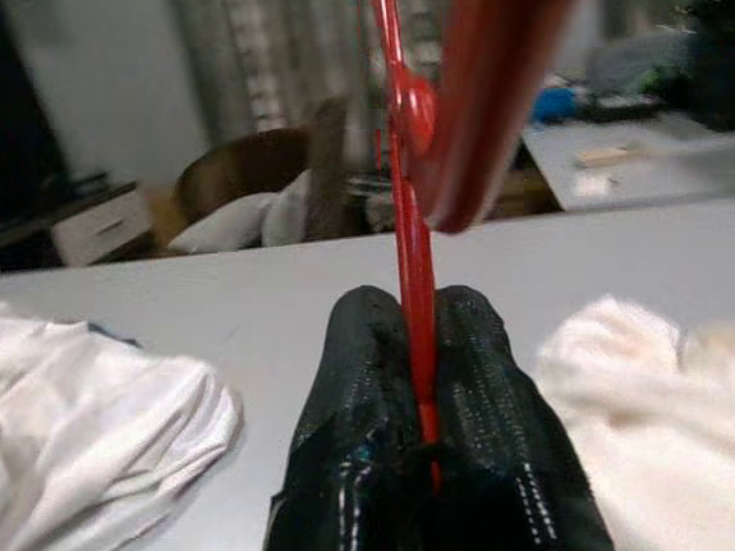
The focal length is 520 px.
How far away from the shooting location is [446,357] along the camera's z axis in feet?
0.241

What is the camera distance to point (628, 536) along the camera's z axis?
0.665ft

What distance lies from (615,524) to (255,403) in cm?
27.4

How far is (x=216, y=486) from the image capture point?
33.1cm

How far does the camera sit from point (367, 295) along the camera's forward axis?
0.270 ft

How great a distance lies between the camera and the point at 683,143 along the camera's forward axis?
0.918m

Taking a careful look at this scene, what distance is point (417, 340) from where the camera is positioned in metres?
0.077

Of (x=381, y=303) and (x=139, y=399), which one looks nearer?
(x=381, y=303)

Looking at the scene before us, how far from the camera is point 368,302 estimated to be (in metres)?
0.081

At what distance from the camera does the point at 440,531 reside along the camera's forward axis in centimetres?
6.4

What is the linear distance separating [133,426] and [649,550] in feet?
1.016

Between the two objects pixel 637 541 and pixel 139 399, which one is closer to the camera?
pixel 637 541

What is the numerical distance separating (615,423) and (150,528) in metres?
0.265

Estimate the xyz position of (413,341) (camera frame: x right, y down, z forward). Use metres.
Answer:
(0.007, 0.010, 0.076)

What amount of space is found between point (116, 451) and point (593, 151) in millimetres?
892

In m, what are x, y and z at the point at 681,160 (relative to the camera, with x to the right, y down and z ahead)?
(0.515, -0.189, 0.840)

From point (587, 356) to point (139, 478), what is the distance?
297mm

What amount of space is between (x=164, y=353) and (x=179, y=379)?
5.08 inches

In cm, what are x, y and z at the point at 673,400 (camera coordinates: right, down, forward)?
(15.0, 6.2, 25.3)

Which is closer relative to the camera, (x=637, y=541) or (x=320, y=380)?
(x=320, y=380)

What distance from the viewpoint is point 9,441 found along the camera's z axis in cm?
32.7

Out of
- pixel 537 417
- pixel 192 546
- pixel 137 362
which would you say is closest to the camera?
pixel 537 417

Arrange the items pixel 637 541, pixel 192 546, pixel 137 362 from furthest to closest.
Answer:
pixel 137 362, pixel 192 546, pixel 637 541
